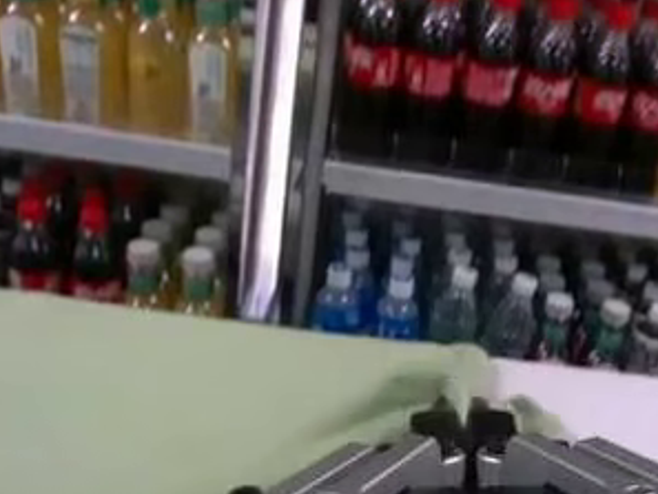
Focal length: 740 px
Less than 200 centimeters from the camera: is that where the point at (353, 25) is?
Yes.
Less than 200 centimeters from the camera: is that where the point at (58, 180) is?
Yes.
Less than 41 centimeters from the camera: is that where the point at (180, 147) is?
No.
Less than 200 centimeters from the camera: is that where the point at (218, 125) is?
Yes.
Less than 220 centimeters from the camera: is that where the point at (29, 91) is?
Yes.
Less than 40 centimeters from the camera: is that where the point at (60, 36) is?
No.
